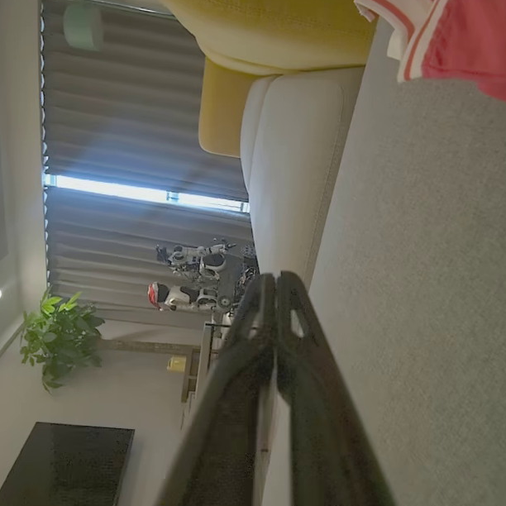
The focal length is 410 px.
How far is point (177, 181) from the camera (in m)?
3.97
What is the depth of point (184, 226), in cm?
413.2
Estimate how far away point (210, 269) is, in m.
3.85
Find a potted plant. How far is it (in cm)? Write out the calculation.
Location: (59, 331)
Opposite edges: (41, 302), (76, 366)
Size in the image = √((76 - 41)² + (366 - 302)²) = 73 px
Actual size ≈ 63.1 cm
Depth = focal length × actual size / size in the image = 410 × 63.1 / 73 = 354.4 cm
